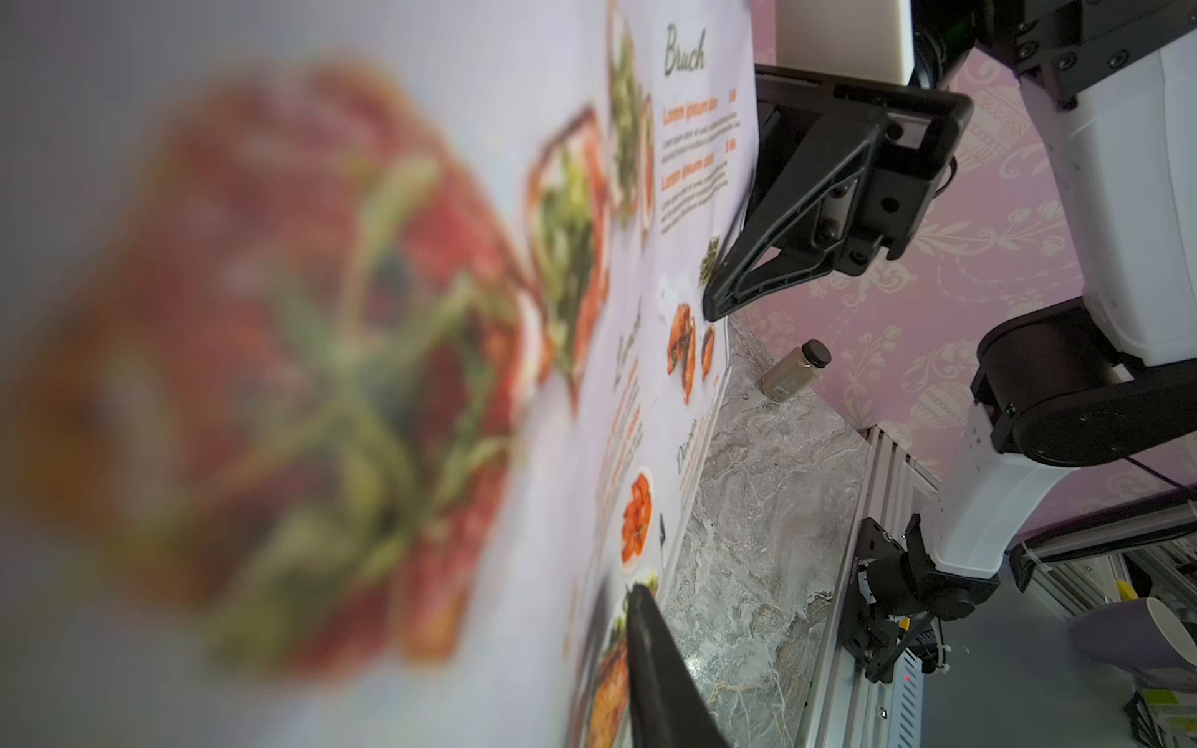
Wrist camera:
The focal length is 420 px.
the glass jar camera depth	0.645 m.
